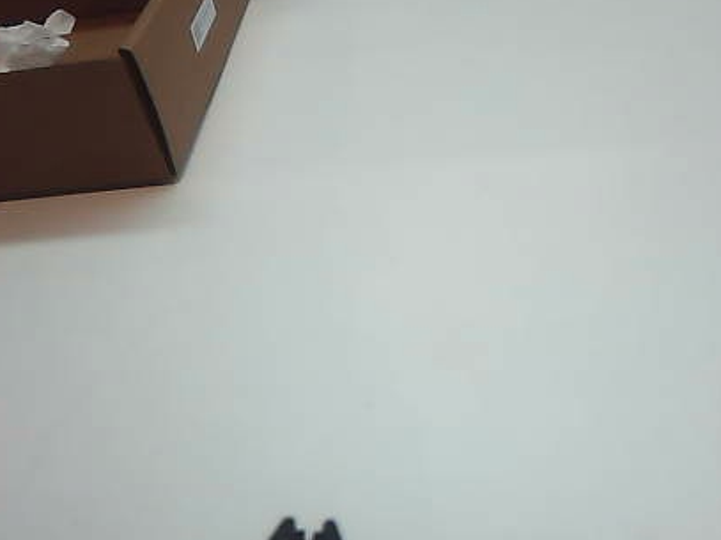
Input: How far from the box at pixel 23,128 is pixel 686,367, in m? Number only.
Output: 0.265
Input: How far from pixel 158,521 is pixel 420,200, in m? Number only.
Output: 0.149
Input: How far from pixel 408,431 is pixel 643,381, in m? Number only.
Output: 0.069
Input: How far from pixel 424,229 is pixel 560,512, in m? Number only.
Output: 0.122
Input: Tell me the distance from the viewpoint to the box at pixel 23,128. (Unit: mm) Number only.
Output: 331
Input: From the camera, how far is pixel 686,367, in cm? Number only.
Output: 23.2
